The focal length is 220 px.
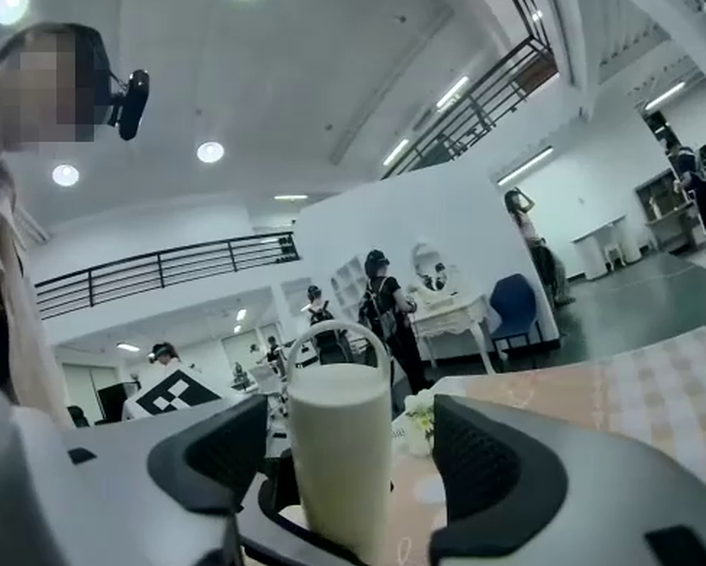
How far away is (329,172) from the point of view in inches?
271.20

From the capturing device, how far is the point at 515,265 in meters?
1.822

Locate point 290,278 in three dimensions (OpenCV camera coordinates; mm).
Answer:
(-1365, -97, 4614)

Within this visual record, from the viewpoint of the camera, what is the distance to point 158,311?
3.121 m

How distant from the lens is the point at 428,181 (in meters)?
2.353

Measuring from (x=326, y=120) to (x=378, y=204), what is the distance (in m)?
3.894

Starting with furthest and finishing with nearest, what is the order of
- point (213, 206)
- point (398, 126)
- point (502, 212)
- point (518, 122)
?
point (398, 126)
point (213, 206)
point (518, 122)
point (502, 212)

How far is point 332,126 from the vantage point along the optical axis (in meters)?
5.228

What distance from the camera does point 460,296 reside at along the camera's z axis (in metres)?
2.248

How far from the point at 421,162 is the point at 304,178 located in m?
3.765

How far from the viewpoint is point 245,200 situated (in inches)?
211.85

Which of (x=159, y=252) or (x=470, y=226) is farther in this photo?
(x=159, y=252)

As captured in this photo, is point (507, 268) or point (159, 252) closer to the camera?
point (507, 268)

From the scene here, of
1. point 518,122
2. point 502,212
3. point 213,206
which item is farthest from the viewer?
point 213,206

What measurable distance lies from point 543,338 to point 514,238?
3.205ft

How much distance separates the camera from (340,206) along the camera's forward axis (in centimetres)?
359.4

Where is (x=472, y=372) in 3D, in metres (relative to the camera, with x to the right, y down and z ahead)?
(1.263, 0.940, 2.044)

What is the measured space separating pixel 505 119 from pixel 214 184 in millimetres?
6387

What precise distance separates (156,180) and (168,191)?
1.326ft

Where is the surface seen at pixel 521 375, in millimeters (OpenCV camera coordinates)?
(412, 223, 433)

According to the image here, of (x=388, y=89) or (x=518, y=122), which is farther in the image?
(x=388, y=89)

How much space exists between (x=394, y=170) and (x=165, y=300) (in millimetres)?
5300

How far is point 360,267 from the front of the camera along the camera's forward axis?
10.656 feet
